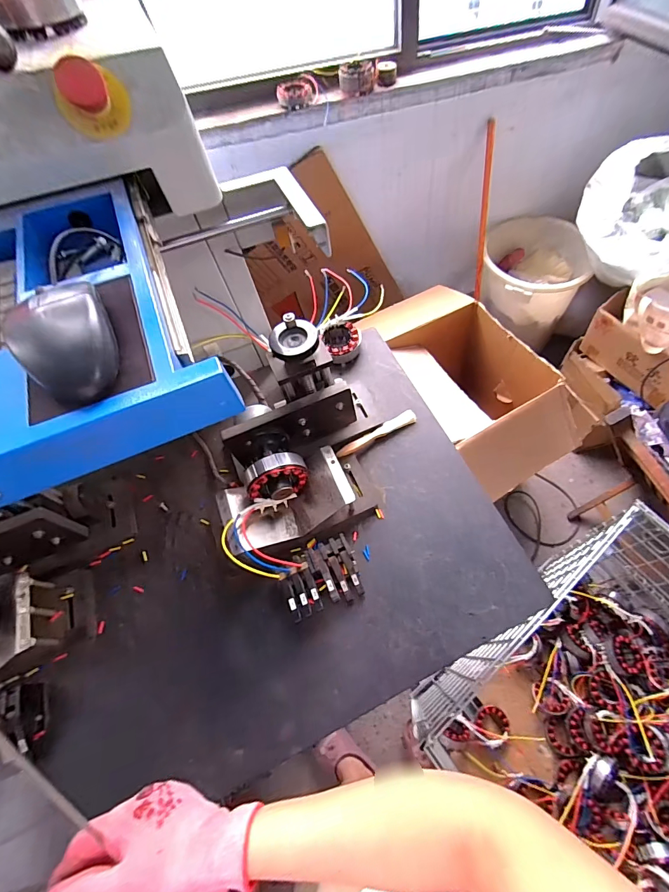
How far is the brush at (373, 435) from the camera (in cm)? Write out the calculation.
Edge pixels: (336, 455), (415, 414)
True span parallel to the image plane ≈ 15.2 cm
Span in pixels = √((415 - 336)² + (455 - 414)²) = 89 px
Focal length ≈ 380 px
Distance from the camera = focal length · true span / span in pixels = 380 · 15.2 / 89 = 64.9 cm
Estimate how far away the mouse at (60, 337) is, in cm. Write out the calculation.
Edge pixels: (37, 291), (93, 403)
True span parallel to the image plane ≈ 8.6 cm
Span in pixels = √((93 - 37)² + (403 - 291)²) = 125 px
Distance from the camera = focal length · true span / span in pixels = 380 · 8.6 / 125 = 26.1 cm
